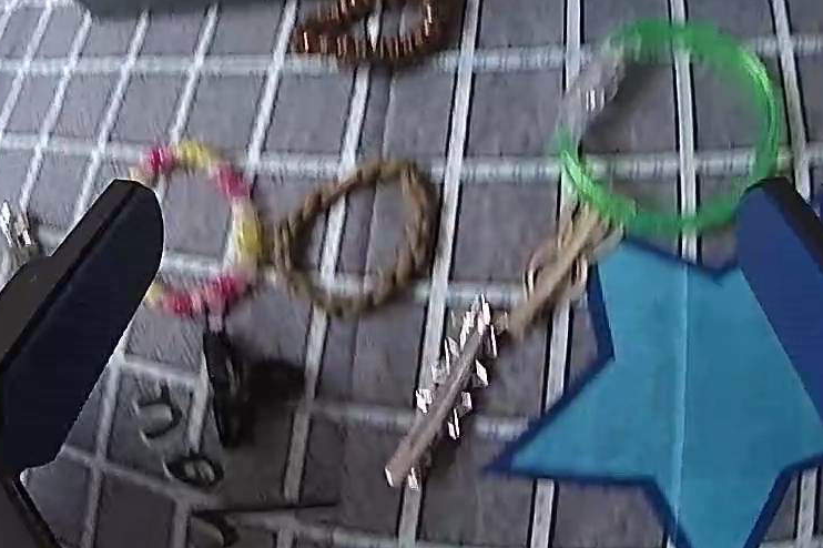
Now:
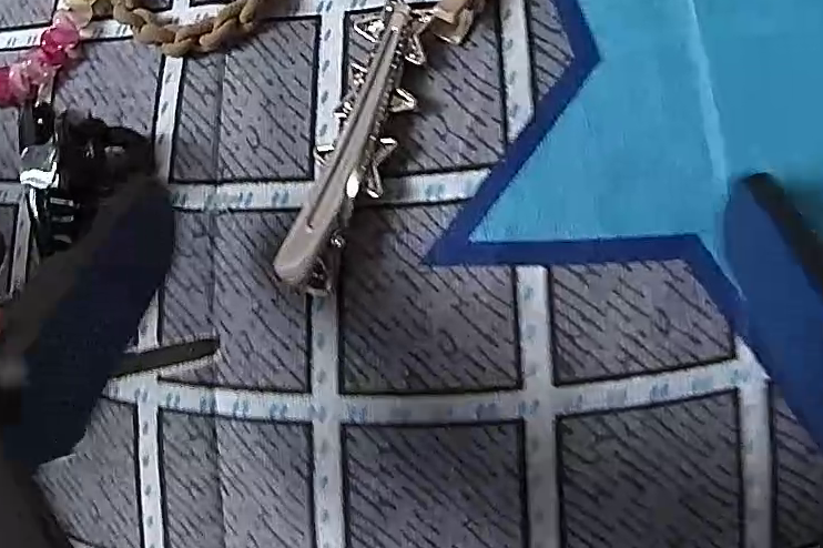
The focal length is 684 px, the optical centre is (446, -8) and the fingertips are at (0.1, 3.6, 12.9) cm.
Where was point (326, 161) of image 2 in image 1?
[424, 410]
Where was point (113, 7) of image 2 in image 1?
[274, 263]
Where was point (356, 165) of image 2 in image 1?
[444, 418]
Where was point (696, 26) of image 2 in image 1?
[684, 343]
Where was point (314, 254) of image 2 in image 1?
[411, 465]
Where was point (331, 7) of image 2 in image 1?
[436, 297]
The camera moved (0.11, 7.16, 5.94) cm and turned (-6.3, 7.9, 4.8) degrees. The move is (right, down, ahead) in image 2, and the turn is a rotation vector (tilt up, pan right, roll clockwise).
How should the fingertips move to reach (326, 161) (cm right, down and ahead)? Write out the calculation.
Same point in image 1: (424, 410)
Lens distortion: too large to triangulate
Depth by eye ≈ 12.8 cm
Right of the camera = (x - centre x) · depth / focal length = (326 - 446) · 12.8 / 684 = -2.2 cm
Down from the camera = (y - centre y) · depth / focal length = (161 - (-8)) · 12.8 / 684 = 3.2 cm
Offset = (right, down, depth) - fingertips = (-2.2, 3.2, 12.8) - (0.1, 3.6, 12.9) = (-2.3, -0.4, -0.1) cm
Between the fingers? maybe
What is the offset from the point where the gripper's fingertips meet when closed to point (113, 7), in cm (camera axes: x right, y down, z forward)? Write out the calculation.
Same point in image 1: (274, 263)
Lens distortion: too large to triangulate
Depth by eye ≈ 15.1 cm
Right of the camera ≈ -8.0 cm
Down from the camera ≈ 0.3 cm
Offset = (right, down, depth) - fingertips = (-8.0, 0.3, 15.1) - (0.1, 3.6, 12.9) = (-8.1, -3.3, 2.2) cm
Between the fingers? no
